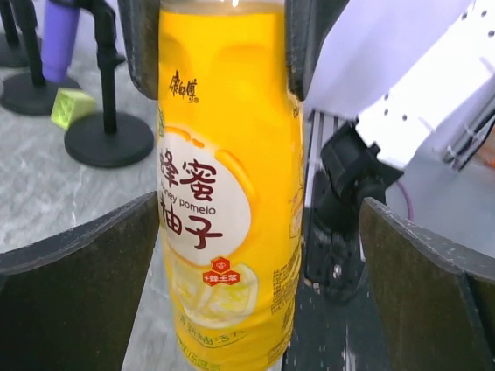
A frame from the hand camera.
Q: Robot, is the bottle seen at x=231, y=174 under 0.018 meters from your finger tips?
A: No
